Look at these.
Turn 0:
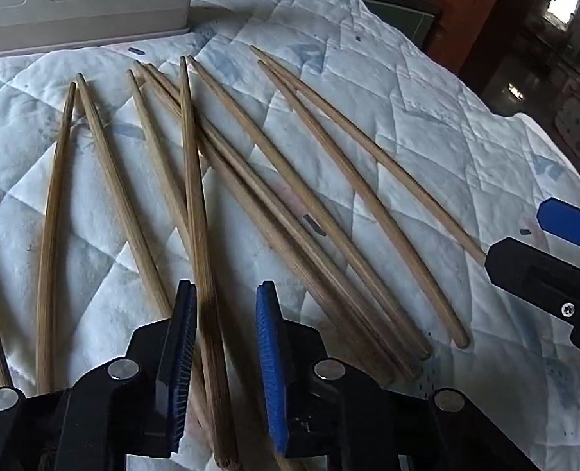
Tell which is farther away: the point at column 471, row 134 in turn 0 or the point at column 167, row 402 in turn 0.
the point at column 471, row 134 in turn 0

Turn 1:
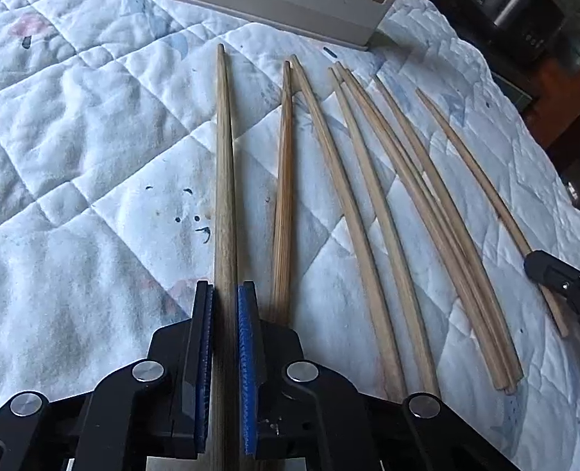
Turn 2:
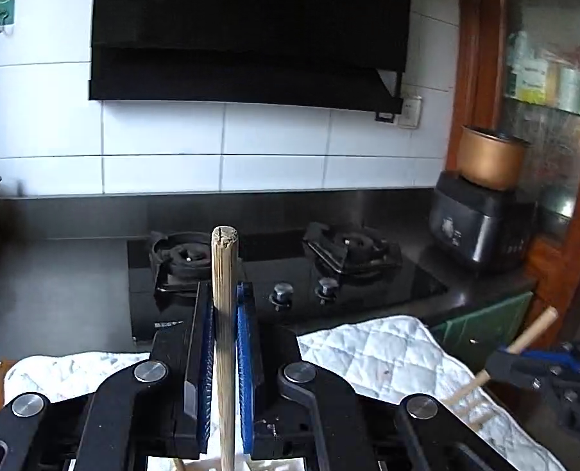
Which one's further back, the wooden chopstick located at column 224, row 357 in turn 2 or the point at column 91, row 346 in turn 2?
the point at column 91, row 346 in turn 2

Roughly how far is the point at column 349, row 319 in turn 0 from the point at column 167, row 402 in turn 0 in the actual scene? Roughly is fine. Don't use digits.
eleven centimetres

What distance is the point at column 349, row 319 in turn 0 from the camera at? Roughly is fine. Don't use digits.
sixteen centimetres

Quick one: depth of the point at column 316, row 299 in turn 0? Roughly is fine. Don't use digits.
seventeen centimetres

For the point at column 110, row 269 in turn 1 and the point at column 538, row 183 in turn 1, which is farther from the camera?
the point at column 538, row 183 in turn 1

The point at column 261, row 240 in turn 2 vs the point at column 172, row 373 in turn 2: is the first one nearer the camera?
no

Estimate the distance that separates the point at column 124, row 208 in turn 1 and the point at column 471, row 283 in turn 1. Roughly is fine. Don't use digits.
eighteen centimetres

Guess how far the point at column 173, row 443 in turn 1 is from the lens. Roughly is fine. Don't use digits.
six centimetres

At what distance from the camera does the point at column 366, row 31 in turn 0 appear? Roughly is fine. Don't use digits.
forty-two centimetres

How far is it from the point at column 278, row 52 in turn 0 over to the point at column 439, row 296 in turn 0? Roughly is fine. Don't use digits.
twenty-three centimetres

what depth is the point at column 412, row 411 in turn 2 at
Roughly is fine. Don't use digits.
seven centimetres

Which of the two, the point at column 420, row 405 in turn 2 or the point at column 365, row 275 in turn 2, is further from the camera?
the point at column 365, row 275 in turn 2

